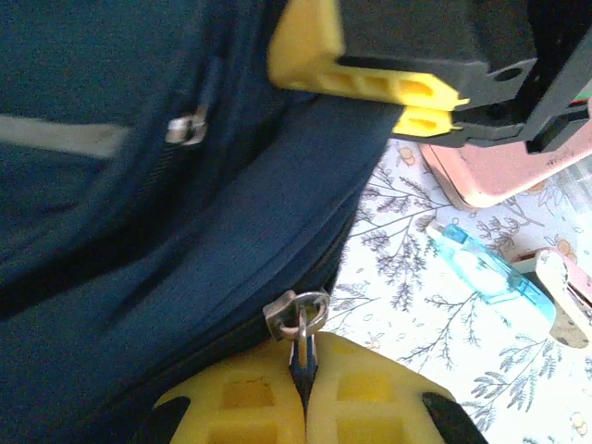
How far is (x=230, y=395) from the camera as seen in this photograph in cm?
6.5

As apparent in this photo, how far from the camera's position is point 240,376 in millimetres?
72

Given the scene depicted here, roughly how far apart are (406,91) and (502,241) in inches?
7.85

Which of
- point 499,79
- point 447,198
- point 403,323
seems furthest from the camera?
point 447,198

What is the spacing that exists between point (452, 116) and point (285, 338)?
0.275 ft

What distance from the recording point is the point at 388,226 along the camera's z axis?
0.754ft

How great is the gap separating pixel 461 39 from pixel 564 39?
20 millimetres

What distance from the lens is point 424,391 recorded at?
0.208 ft

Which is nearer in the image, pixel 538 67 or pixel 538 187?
pixel 538 67

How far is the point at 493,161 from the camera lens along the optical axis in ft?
0.751

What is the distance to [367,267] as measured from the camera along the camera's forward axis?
0.217m

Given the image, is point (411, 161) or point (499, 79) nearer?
point (499, 79)

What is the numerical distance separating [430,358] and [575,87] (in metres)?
0.169

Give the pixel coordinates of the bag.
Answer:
(139, 231)

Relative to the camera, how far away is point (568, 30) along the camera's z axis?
73 mm

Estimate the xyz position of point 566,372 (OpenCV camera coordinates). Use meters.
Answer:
(0.175, 0.098, 0.234)

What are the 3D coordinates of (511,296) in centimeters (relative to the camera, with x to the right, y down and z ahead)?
(12.7, 4.4, 21.3)

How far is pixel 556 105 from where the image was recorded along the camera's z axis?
94 millimetres
